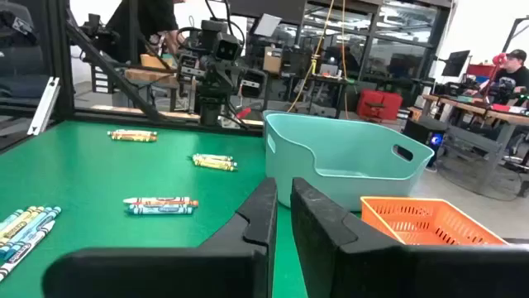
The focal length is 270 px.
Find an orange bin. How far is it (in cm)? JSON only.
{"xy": [417, 220], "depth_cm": 41.7}
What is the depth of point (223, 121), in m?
0.775
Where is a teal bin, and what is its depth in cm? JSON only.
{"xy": [355, 158], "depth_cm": 59.8}
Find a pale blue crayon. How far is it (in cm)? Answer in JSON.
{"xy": [136, 209], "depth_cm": 37.0}
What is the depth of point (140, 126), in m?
0.712
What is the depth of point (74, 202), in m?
0.372
